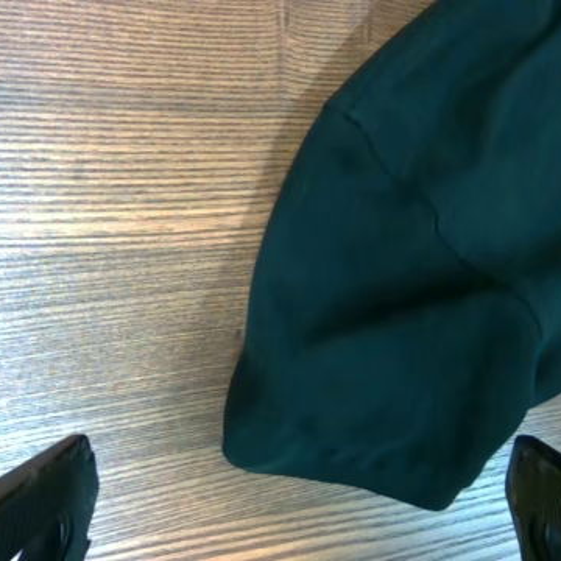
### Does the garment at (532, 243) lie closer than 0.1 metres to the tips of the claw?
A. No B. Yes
A.

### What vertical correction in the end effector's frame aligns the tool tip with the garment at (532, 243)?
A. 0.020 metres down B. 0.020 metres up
A.

